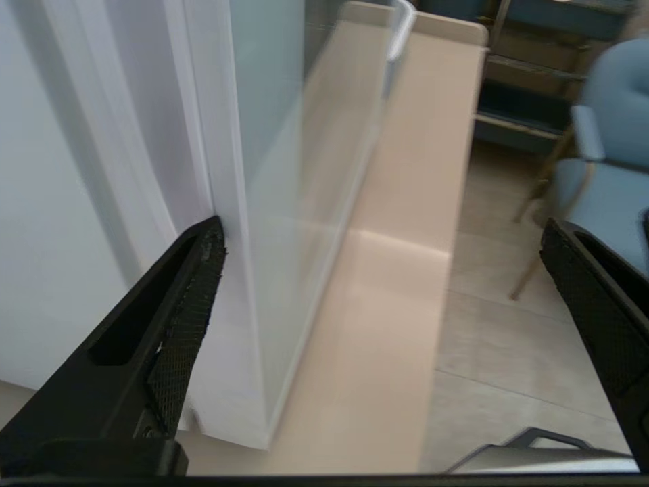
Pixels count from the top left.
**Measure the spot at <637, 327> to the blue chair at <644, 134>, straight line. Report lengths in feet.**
5.3

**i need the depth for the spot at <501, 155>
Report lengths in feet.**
7.1

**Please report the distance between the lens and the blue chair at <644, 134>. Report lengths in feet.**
4.4

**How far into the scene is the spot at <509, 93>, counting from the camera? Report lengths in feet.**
6.5

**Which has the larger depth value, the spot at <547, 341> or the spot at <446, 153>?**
spot at <547, 341>

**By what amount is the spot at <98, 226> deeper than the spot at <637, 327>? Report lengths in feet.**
0.2

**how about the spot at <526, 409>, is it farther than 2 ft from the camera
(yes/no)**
Yes

